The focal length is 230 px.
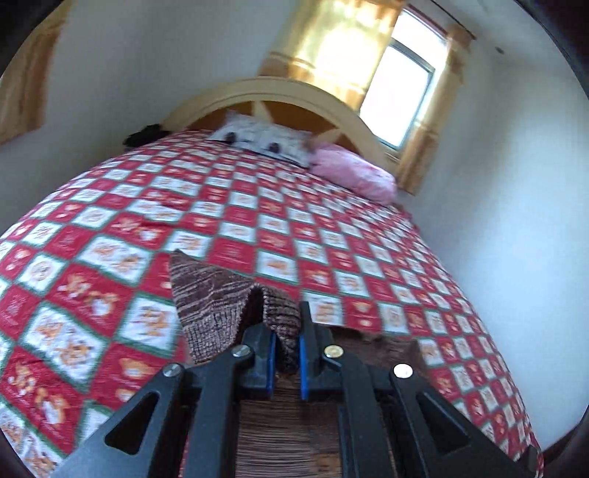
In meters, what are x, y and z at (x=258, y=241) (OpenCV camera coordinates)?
(-0.065, -0.016, 0.490)

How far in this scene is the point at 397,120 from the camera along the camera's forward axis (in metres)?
1.474

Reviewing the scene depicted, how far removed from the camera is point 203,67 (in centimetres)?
111.6

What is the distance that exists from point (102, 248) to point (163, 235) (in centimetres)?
12.9

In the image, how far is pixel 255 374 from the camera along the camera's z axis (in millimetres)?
70

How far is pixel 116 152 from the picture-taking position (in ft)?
4.311

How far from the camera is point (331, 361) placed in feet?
0.241

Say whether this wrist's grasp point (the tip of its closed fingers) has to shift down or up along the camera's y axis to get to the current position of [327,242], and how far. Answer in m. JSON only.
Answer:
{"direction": "up", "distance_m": 0.051}

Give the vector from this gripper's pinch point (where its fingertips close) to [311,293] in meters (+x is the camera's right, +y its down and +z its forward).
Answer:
(0.042, 0.050, 0.282)

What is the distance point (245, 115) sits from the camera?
1276 millimetres

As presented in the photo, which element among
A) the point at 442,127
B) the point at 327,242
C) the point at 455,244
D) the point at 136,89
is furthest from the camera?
the point at 455,244

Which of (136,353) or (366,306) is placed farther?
(366,306)

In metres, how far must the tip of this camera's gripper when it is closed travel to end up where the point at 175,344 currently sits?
0.204

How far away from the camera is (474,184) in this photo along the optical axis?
4.695 feet

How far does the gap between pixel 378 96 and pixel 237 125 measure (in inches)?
44.03

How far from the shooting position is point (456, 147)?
1.510 metres

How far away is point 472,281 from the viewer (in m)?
1.339

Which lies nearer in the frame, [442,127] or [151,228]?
[151,228]

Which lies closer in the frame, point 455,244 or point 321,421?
point 321,421

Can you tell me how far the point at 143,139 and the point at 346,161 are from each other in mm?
1301

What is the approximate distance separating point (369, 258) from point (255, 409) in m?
0.521

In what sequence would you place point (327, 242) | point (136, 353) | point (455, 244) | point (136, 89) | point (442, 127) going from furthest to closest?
point (455, 244)
point (442, 127)
point (136, 89)
point (327, 242)
point (136, 353)

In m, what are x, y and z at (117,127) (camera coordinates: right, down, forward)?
(-1.397, -0.986, 1.226)

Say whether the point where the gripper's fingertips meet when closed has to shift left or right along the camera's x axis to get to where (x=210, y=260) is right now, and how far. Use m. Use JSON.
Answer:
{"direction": "left", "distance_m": 0.140}

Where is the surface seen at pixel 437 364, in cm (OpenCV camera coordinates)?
(32.0, 25.1, 35.7)

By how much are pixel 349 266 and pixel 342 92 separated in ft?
4.693

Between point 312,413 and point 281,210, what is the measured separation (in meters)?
0.542
